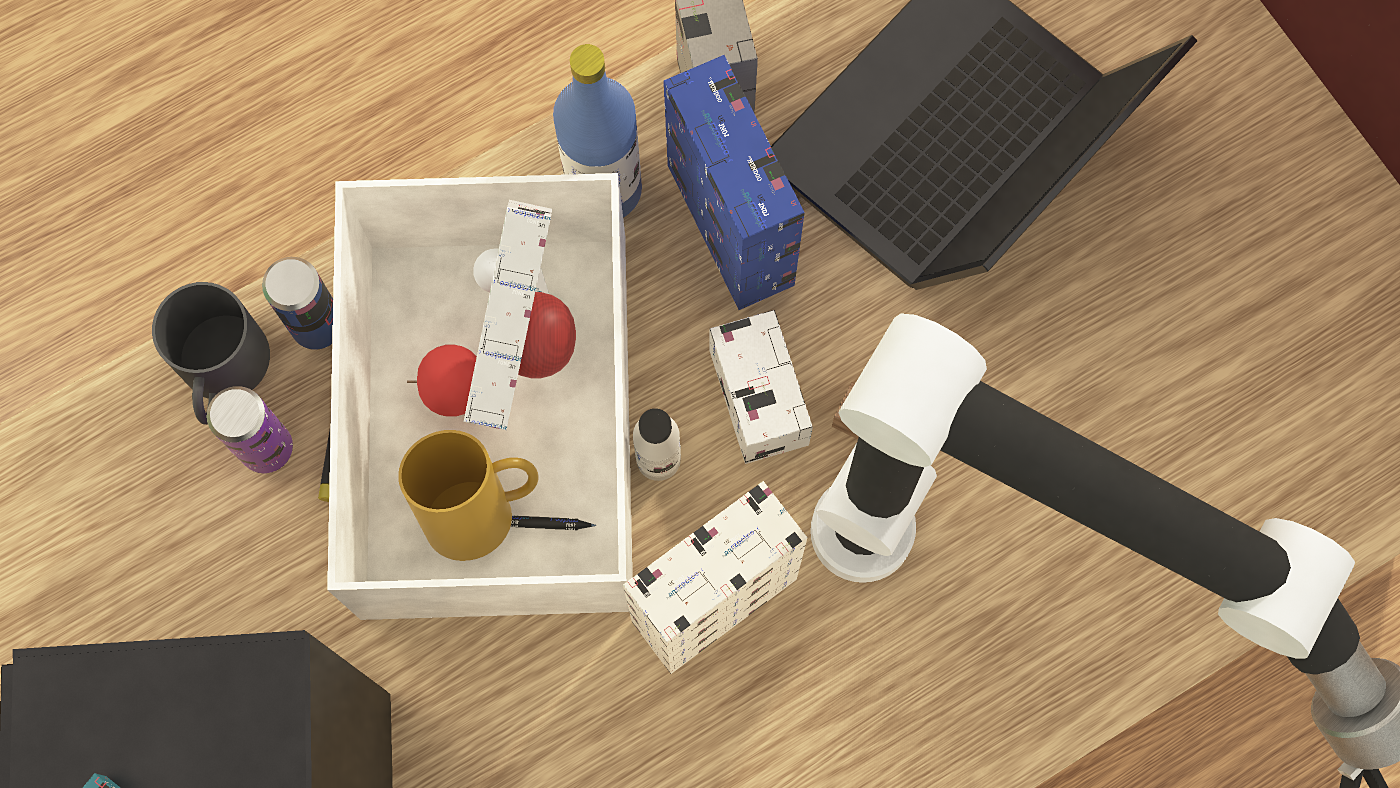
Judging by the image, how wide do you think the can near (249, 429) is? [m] 0.05 m
